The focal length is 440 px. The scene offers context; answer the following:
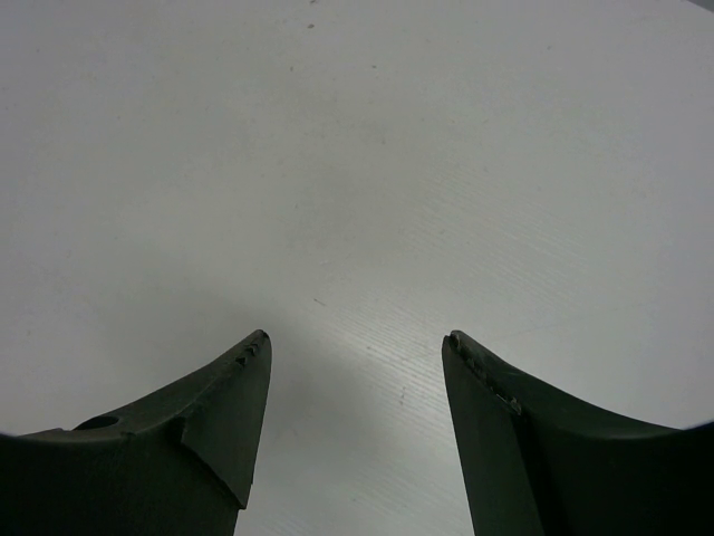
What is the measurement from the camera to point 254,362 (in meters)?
0.125

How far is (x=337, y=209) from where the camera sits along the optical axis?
36.1 cm

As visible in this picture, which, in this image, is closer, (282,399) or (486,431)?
(486,431)

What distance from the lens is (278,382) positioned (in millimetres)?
331

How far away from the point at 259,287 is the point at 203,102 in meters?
0.172

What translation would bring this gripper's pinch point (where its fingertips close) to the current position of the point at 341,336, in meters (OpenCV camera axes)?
(-0.014, 0.027, 0.191)

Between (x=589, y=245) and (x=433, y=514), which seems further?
(x=589, y=245)

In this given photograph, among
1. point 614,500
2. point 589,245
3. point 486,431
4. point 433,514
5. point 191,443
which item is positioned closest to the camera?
point 614,500

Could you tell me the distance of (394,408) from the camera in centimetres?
32.9

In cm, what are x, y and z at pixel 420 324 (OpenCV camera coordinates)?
(4.5, 4.2, 34.3)

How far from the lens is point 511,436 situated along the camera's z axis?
0.083 m

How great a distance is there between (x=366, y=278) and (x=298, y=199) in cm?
8.7

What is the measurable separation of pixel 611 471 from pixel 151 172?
0.388m

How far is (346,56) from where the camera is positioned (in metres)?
0.391

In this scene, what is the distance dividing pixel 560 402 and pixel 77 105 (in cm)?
43.9

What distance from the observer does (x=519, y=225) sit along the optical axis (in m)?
0.362

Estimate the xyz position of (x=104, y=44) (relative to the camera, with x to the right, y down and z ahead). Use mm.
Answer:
(-230, -202, 387)

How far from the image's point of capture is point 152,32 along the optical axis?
0.391 metres

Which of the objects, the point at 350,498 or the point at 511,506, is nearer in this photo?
the point at 511,506

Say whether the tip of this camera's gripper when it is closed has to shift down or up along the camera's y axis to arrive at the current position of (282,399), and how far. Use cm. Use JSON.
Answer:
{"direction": "down", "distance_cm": 7.3}

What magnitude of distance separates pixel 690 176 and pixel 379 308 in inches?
11.63

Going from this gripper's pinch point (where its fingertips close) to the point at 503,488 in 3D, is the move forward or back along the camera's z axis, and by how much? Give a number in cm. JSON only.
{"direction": "back", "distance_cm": 6.0}

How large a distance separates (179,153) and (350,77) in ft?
0.533

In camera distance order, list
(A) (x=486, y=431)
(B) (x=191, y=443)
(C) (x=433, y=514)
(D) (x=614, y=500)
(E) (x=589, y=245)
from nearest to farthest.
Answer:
(D) (x=614, y=500) < (B) (x=191, y=443) < (A) (x=486, y=431) < (C) (x=433, y=514) < (E) (x=589, y=245)

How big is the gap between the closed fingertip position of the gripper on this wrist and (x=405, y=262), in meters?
0.210

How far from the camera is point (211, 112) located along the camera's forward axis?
1.234 ft

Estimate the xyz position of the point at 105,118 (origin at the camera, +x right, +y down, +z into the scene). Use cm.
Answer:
(-22.0, -13.0, 37.2)
